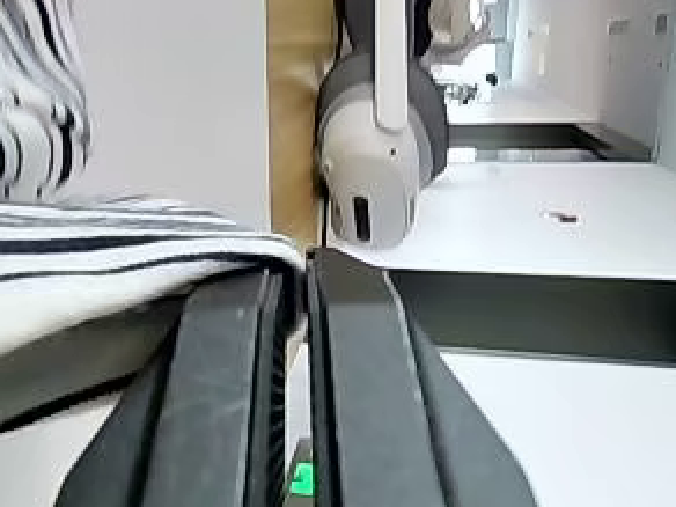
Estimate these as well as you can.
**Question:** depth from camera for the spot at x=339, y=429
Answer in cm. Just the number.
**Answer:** 6.5

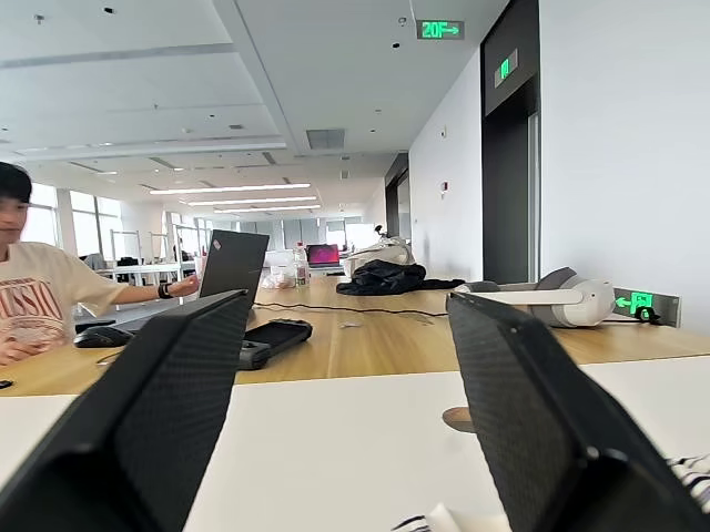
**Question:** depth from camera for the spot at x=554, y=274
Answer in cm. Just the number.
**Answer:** 63.9

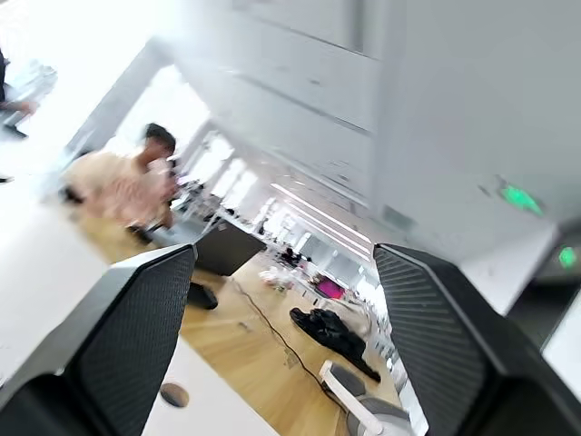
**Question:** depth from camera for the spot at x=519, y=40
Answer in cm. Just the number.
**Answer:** 142.7

